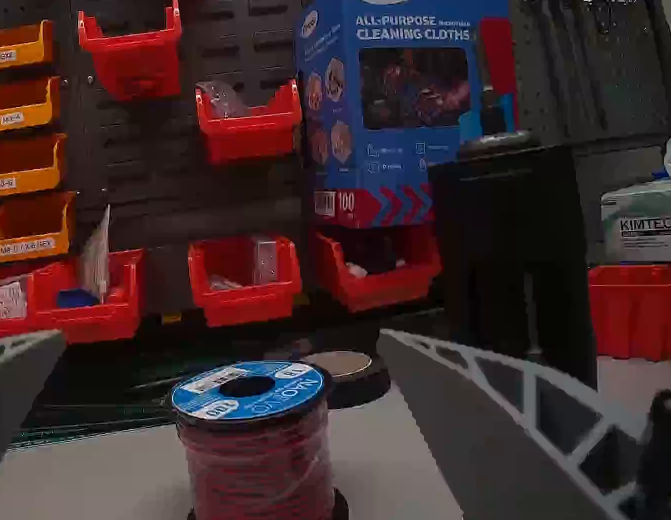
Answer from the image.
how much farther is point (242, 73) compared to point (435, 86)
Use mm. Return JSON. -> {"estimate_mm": 155}
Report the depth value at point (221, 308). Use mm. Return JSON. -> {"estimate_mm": 459}
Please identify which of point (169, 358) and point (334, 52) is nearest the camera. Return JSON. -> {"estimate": "point (334, 52)"}
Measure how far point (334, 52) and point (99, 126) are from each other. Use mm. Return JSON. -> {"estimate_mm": 327}
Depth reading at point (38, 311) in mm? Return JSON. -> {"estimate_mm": 407}
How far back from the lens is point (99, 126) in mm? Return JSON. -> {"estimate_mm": 570}
